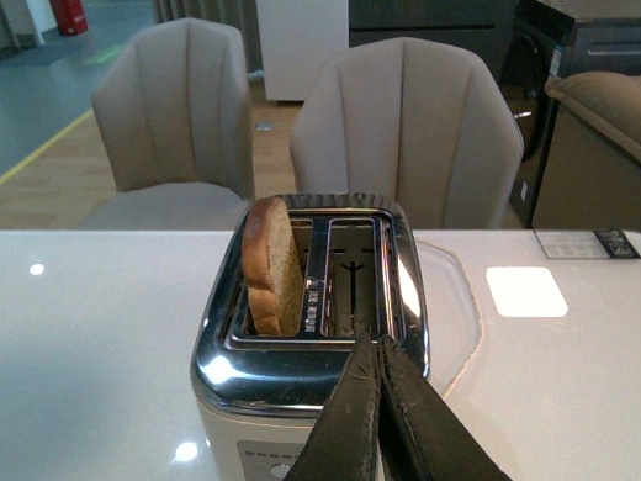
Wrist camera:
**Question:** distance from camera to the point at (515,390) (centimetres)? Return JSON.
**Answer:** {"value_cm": 50.6}

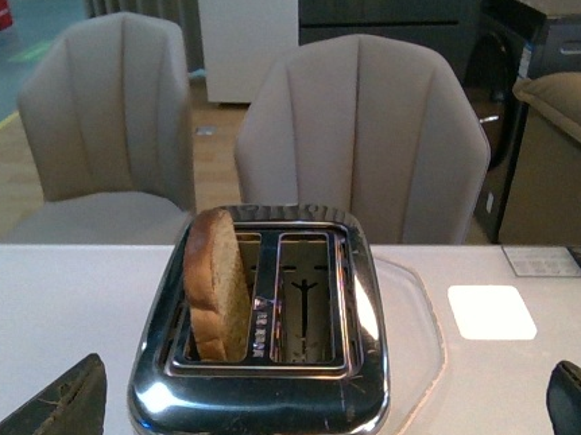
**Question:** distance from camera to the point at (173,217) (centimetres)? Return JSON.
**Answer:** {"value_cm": 140.5}

